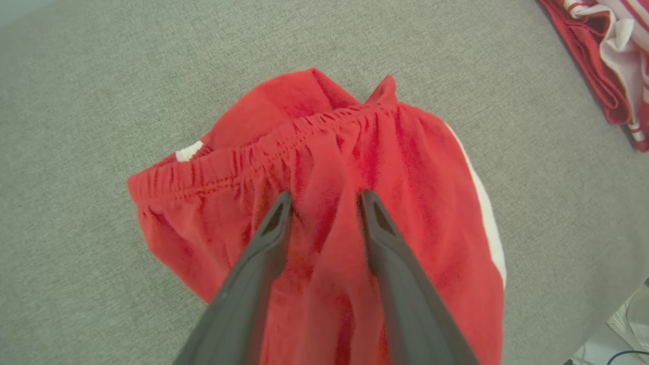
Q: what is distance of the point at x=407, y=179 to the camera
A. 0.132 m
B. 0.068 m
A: A.
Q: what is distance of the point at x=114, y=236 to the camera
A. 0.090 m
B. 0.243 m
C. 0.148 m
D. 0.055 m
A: C.
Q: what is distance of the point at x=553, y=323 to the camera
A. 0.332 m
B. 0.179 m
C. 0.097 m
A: B.
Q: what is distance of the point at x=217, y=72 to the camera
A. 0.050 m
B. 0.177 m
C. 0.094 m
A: B.
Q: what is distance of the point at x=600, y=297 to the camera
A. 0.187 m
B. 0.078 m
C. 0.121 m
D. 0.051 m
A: A.
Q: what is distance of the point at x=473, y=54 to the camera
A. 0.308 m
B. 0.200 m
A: B.
